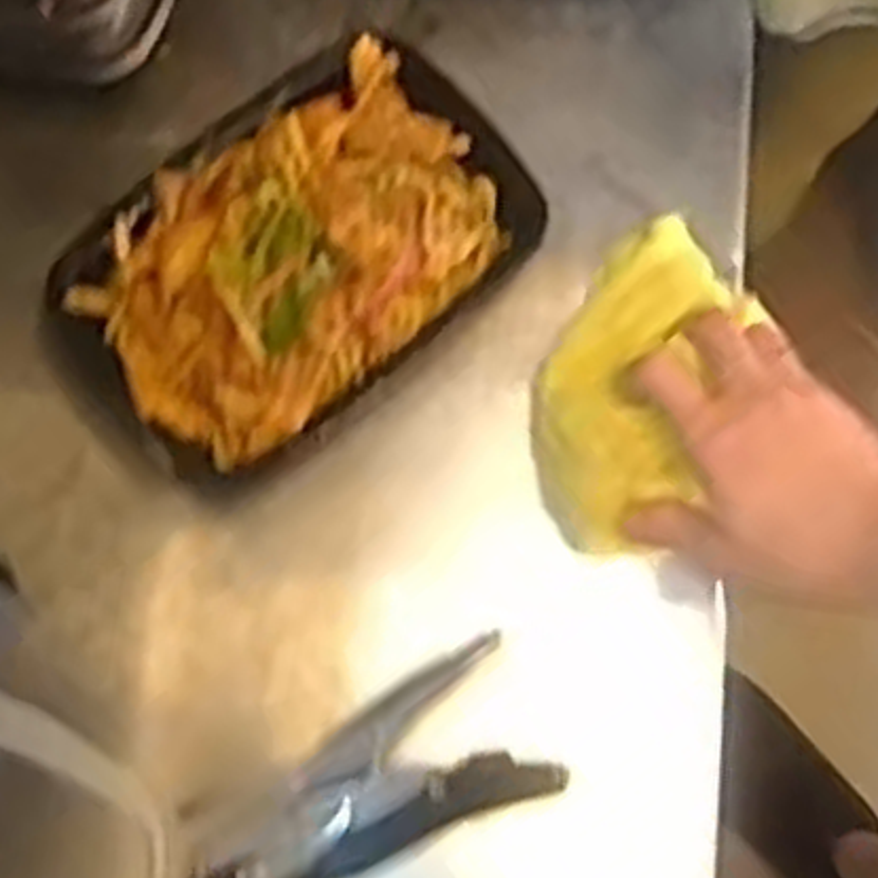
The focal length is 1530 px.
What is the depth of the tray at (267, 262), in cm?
67.2
